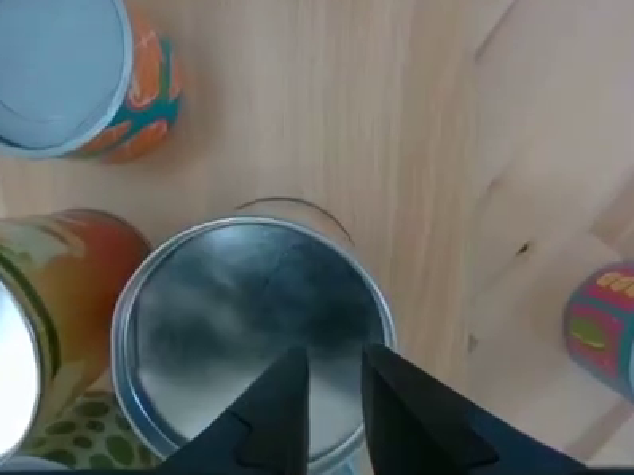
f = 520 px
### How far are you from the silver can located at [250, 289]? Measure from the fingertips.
2.8 cm

